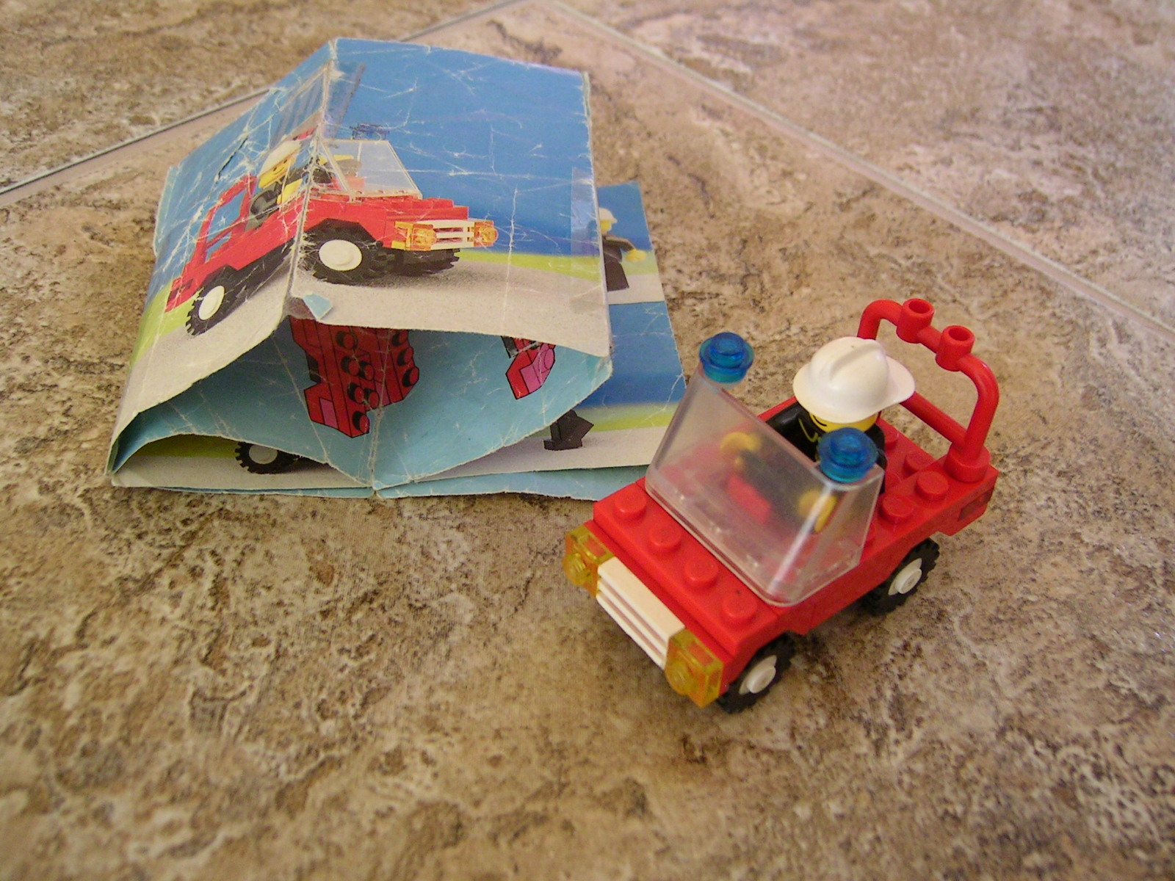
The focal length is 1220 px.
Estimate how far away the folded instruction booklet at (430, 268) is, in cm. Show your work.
Edges: (127, 375), (682, 375)
True span ≈ 10.9 cm
Span in pixels = 682 − 127 = 555 px
Distance = focal length × true span / span in pixels = 1220 × 10.9 / 555 = 24.0 cm
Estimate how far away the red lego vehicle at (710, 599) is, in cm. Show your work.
Edges: (625, 634), (989, 367)
True span ≈ 6.8 cm
Span in pixels = √((989 − 625)² + (634 − 367)²) = 451 px
Distance = focal length × true span / span in pixels = 1220 × 6.8 / 451 = 18.4 cm
